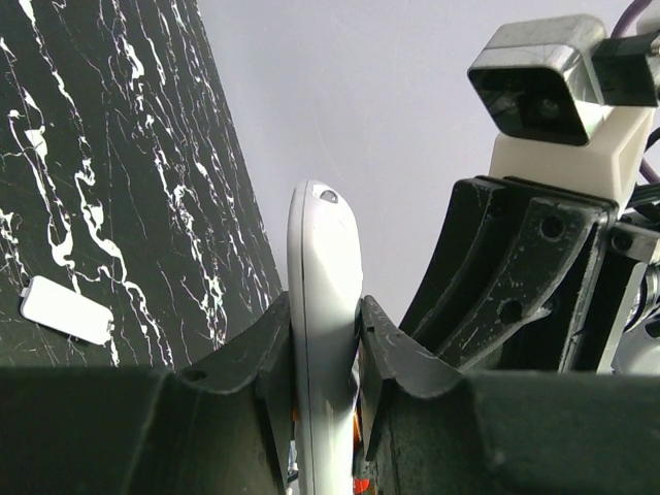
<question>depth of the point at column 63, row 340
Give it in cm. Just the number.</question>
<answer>24.9</answer>
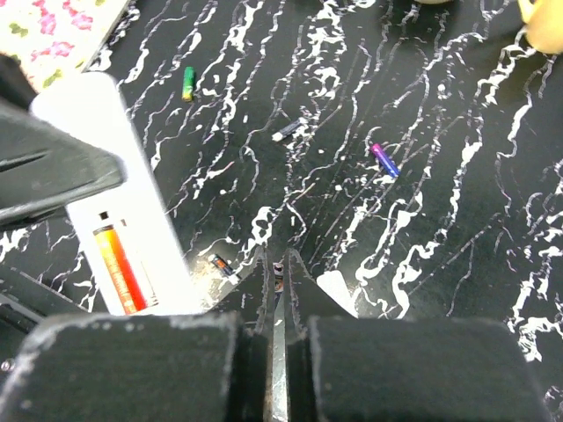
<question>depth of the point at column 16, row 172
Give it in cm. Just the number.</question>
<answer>15.7</answer>
